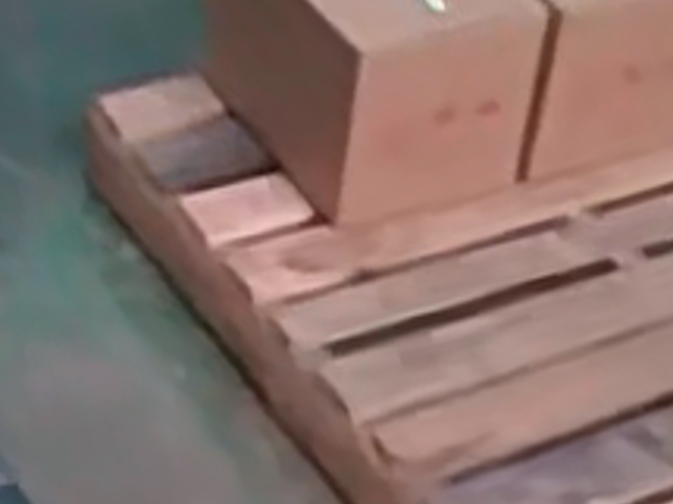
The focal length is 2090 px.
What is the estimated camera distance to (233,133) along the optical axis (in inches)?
89.44

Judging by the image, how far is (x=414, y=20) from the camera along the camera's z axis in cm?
205.7

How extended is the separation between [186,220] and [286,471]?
0.30m

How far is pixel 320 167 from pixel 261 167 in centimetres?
8.6

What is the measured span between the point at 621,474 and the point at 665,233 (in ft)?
1.42

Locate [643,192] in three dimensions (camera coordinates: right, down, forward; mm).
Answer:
(352, -68, 2431)

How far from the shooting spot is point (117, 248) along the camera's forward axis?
226.4 cm

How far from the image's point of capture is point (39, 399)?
6.947 ft

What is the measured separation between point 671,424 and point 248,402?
41.7 cm

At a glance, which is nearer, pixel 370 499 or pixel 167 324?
pixel 370 499

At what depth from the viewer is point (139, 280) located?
2.24 metres

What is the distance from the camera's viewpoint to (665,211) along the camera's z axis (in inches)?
93.86

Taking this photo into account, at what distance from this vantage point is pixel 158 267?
7.330 feet

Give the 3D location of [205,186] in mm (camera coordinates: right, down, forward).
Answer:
(-140, -70, 2215)

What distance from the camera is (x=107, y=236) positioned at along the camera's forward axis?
2.30 metres

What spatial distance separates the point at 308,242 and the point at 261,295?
0.08m

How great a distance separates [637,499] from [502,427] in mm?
144

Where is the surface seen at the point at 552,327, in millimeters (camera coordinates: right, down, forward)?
(220, 77, 2154)

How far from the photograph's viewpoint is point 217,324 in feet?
6.98
